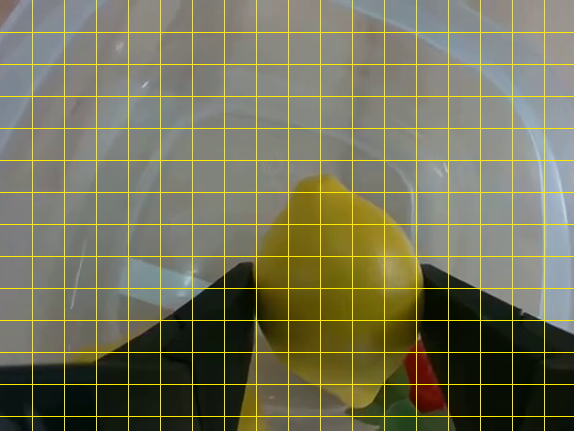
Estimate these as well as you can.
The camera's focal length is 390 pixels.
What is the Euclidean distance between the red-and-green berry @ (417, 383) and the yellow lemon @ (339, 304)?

49 mm

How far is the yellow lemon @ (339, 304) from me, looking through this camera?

88 mm

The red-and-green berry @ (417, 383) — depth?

115 mm

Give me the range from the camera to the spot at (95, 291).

137 mm

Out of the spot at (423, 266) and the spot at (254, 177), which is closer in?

the spot at (423, 266)

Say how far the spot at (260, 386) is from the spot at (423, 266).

75 mm

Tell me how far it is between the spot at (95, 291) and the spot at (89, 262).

10 mm

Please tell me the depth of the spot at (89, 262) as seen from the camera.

138 mm

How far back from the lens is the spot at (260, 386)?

138 mm

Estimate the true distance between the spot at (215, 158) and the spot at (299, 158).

33 mm

